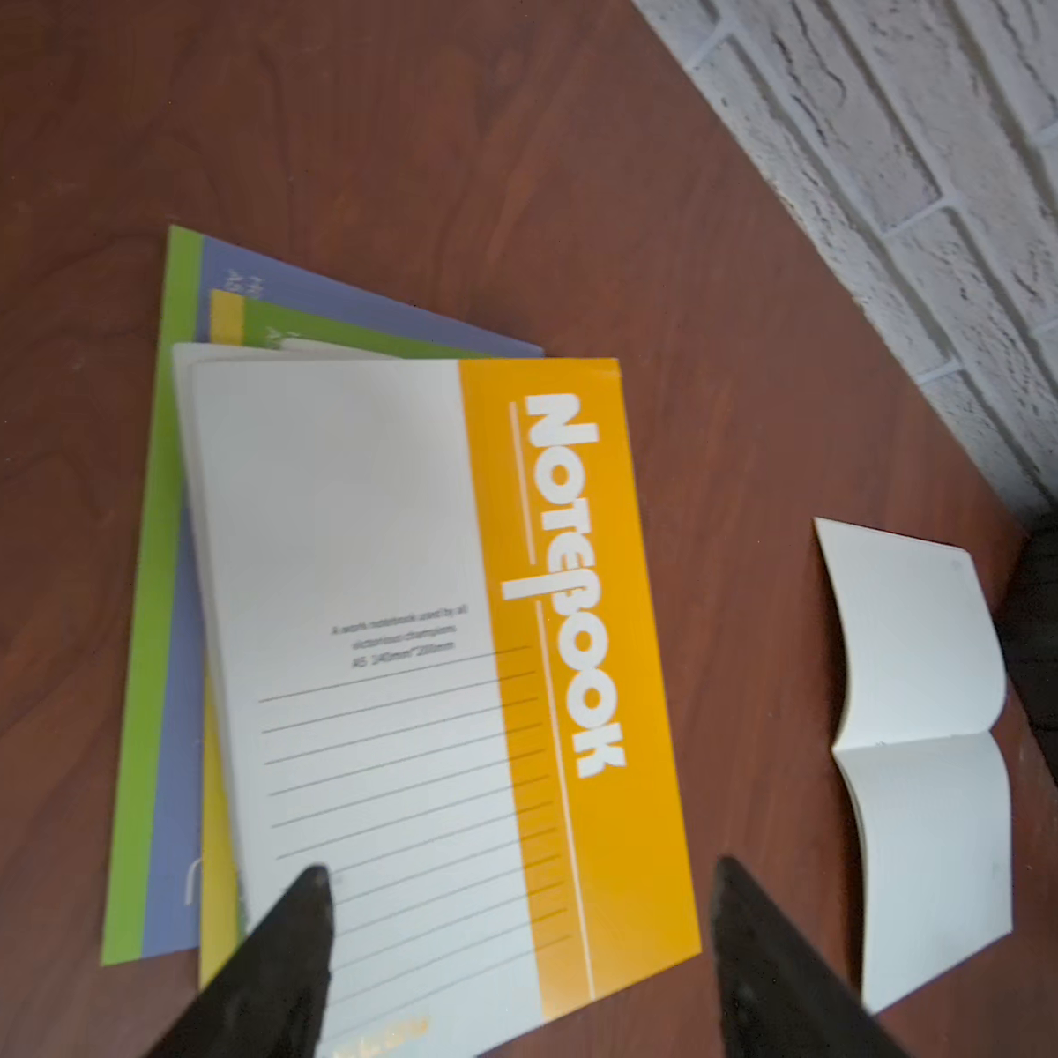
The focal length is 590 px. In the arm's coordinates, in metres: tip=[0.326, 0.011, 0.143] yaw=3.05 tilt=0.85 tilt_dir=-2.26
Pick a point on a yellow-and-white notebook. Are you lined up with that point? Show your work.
Yellow-and-white notebook: at (431, 633)
Spot straight below the gripper: (344, 786)
Offset right in the picture ~ 0.025 m
Offset up in the picture ~ 0.042 m
Picture right, in the arm's axes = (cos(yaw), sin(yaw)) = (cos(3.05), sin(3.05)) = (-0.996, 0.091)
Picture up, in the arm's axes = (-sin(yaw), cos(yaw)) = (-0.091, -0.996)
Move = offset right * picture right + offset up * picture up = 0.025 * (-0.996, 0.091) + 0.042 * (-0.091, -0.996) = (-0.029, -0.040) m
New position = tip + move = (0.326, 0.011) + (-0.029, -0.040) = (0.297, -0.029) m
Length of the move = sqrt((-0.029)**2 + (-0.040)**2) = 0.049 m
Lined up (within 0.02 m)? 0.049 >= 0.02, so no
